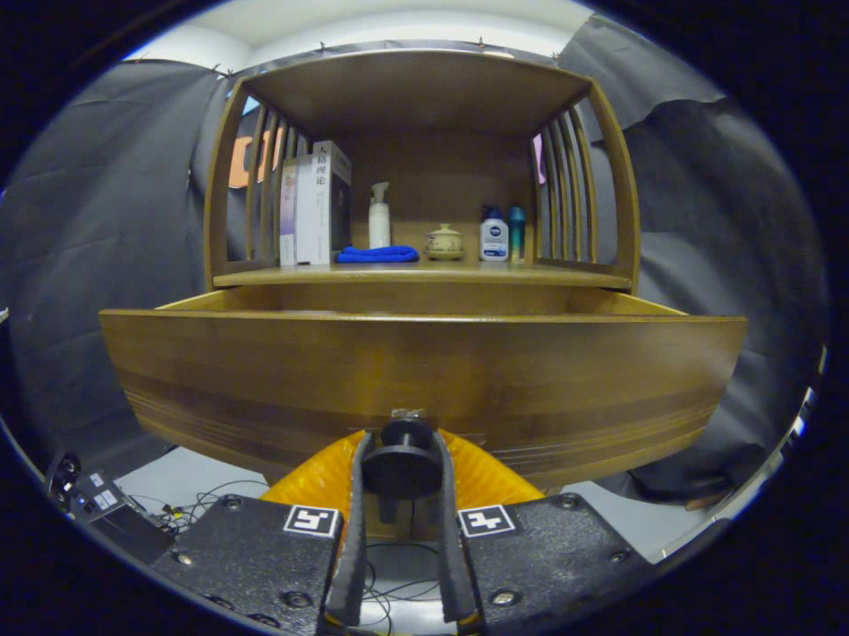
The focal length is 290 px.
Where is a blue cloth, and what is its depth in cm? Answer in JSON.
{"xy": [387, 254], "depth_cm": 49.4}
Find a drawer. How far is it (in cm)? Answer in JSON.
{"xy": [571, 375], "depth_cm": 13.8}
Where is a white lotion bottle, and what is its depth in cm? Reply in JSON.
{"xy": [380, 209], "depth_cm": 56.3}
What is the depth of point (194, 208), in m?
0.897
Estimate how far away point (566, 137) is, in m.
0.348
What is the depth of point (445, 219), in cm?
60.3
